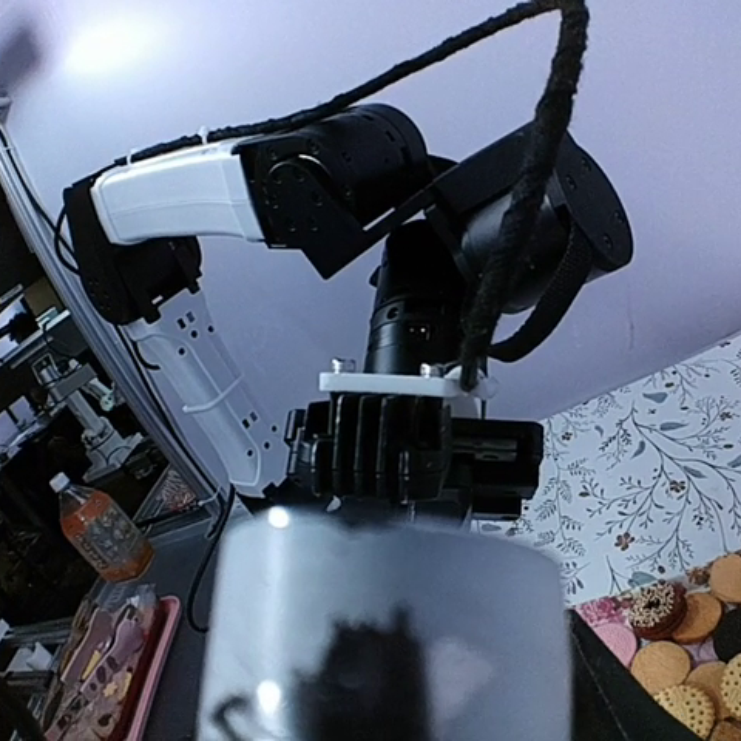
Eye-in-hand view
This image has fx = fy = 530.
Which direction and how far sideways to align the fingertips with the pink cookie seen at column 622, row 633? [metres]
It's 0.145 metres right.
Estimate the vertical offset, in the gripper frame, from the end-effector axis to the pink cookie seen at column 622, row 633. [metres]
Move 0.230 metres down.
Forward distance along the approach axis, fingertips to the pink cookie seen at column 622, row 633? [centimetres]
Roughly 15.5 centimetres.
